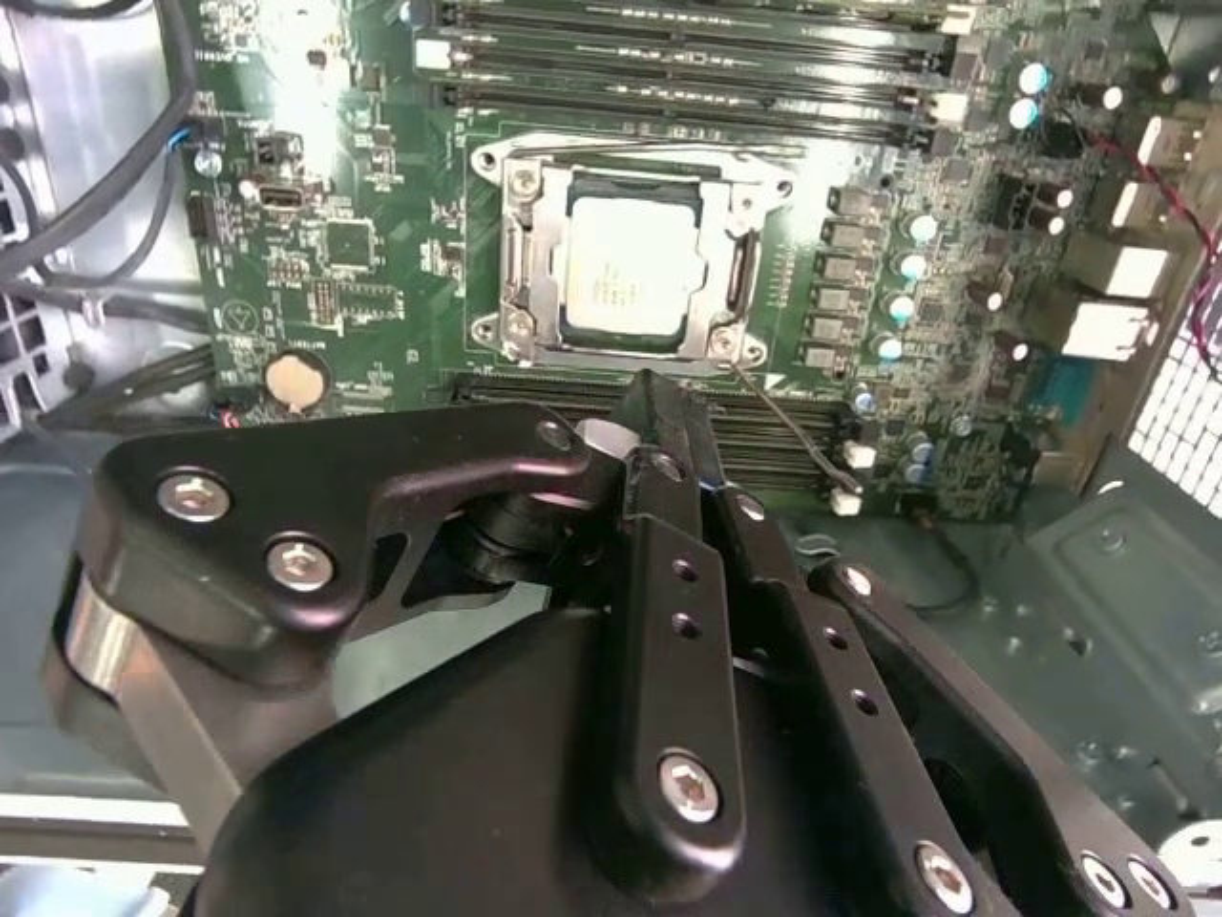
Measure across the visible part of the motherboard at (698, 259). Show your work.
True span ≈ 31.0 cm
Edges: (201, 259), (1179, 259)
Span in pixels = 1179 - 201 = 978 px
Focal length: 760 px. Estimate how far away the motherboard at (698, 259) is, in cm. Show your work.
Distance from the camera = focal length * true span / span in pixels = 760 * 31.0 / 978 = 24.1 cm
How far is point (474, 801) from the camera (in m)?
0.06
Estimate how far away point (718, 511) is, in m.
0.12
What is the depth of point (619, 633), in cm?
8.0
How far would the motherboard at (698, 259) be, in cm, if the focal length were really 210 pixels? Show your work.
Distance from the camera = focal length * true span / span in pixels = 210 * 31.0 / 978 = 6.7 cm
